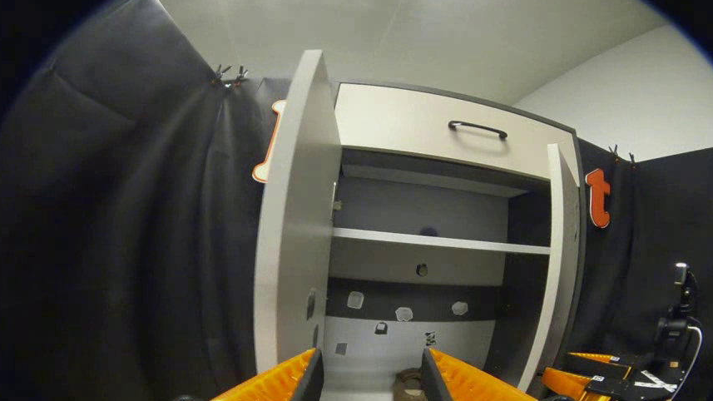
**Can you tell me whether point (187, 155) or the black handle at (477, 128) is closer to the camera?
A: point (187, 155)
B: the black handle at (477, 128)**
B

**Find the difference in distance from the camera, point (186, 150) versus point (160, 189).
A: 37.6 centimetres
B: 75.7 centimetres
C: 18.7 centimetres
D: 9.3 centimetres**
D

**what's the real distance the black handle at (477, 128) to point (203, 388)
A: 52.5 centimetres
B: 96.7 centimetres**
B

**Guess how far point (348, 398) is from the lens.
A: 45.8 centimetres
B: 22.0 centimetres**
A

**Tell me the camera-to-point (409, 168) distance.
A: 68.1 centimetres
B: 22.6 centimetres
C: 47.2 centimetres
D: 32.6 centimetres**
C

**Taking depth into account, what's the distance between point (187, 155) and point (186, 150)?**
1.3 centimetres

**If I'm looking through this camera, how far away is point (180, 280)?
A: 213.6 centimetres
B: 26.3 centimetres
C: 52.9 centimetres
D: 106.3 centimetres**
C

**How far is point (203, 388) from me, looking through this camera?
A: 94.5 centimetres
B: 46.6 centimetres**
B

